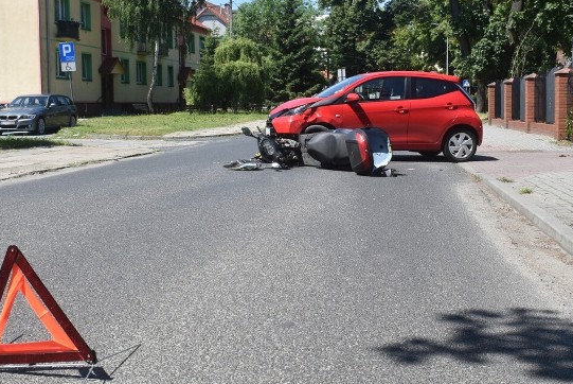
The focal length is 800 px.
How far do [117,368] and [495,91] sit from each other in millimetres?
33545

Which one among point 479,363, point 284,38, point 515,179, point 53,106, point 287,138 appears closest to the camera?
point 479,363

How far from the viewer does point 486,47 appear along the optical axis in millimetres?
37226

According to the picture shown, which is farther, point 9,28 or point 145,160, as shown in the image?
point 9,28

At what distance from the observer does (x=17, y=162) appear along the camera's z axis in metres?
17.1

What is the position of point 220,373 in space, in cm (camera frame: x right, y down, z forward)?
(-33, 92, 408)

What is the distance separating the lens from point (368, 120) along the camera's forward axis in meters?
15.9

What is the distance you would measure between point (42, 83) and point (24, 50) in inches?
80.6

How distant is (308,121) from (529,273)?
373 inches

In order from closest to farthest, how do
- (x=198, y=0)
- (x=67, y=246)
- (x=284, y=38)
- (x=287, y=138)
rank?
(x=67, y=246)
(x=287, y=138)
(x=198, y=0)
(x=284, y=38)

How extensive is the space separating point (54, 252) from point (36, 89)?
37802 millimetres

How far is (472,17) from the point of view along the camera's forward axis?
38.4 metres

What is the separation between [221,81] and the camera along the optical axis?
54791mm

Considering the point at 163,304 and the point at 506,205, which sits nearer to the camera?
the point at 163,304

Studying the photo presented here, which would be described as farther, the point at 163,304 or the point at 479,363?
the point at 163,304

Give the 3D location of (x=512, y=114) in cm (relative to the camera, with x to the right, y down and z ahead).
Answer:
(897, -309, 3184)

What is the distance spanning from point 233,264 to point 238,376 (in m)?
2.61

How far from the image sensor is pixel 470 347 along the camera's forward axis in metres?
4.56

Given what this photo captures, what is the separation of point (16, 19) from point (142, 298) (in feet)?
135

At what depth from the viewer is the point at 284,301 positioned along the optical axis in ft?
18.0

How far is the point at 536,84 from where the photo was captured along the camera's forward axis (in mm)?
27337

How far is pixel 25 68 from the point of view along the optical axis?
142 ft

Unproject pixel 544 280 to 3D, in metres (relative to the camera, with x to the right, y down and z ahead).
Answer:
(2.03, 0.69, 6.31)
